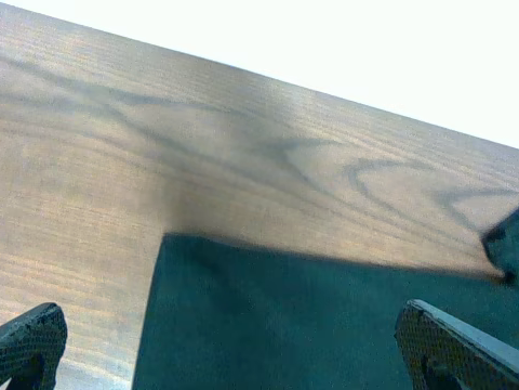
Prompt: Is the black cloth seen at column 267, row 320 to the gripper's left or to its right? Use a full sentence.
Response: To grasp the black cloth seen at column 267, row 320, the jaws have to slide right.

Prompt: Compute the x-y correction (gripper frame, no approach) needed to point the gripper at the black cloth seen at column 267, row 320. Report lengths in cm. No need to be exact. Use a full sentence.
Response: To center the black cloth seen at column 267, row 320 on the tool axis, the gripper moves 3 cm right and 17 cm down.

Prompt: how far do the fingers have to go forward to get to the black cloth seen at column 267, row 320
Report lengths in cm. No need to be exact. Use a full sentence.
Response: The along-axis distance from the fingertips to the black cloth seen at column 267, row 320 works out to 17 cm.

